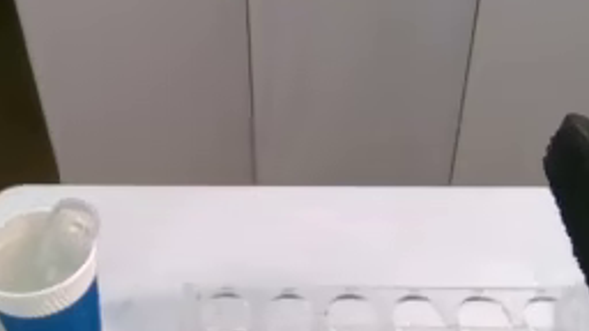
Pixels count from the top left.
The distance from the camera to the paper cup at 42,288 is 43.6 cm.
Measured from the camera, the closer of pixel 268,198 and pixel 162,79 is pixel 268,198.
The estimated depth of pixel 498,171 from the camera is 145.9 cm.
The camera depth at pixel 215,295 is 44.6 cm.
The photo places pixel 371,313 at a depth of 44.2 cm.
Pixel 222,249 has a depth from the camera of 57.1 cm.
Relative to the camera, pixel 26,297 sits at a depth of 41.8 cm.
